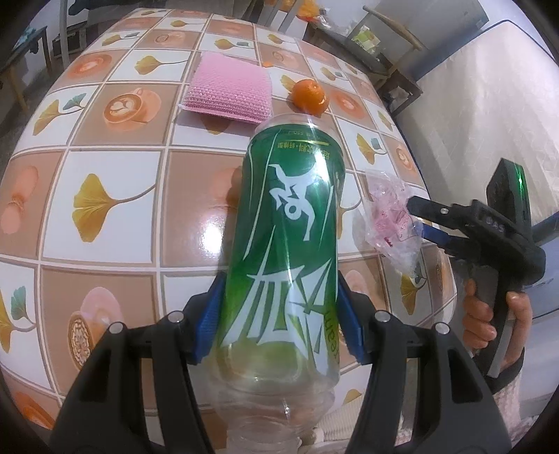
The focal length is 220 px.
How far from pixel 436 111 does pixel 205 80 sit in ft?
5.92

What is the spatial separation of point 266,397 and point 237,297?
2.00 inches

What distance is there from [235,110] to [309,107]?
0.10 meters

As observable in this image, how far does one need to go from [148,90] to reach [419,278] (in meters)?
0.38

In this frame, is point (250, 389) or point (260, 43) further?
point (260, 43)

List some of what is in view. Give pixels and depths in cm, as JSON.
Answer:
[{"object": "pink cloth", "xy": [229, 91], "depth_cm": 16.3}, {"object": "bag", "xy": [390, 223], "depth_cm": 19.4}, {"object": "empty green-labelled plastic bottle", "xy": [289, 240], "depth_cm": 9.5}, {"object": "table", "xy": [115, 195], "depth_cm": 12.1}, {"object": "orange peel", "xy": [309, 95], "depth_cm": 21.7}]

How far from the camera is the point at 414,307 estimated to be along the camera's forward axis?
0.657 ft

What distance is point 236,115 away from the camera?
0.17 meters

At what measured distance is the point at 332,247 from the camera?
0.334 feet

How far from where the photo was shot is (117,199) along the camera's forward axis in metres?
0.12

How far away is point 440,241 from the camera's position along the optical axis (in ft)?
0.60

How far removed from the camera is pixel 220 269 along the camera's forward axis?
0.14m

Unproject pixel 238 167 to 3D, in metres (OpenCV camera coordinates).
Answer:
(-0.034, -0.046, 0.172)

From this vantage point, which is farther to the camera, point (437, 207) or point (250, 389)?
point (437, 207)

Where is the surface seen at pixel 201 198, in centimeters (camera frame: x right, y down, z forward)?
(-5.8, -1.8, 14.9)

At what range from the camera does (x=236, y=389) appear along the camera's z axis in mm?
75

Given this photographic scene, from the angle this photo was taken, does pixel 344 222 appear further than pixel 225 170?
Yes

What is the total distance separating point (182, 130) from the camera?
0.16 metres
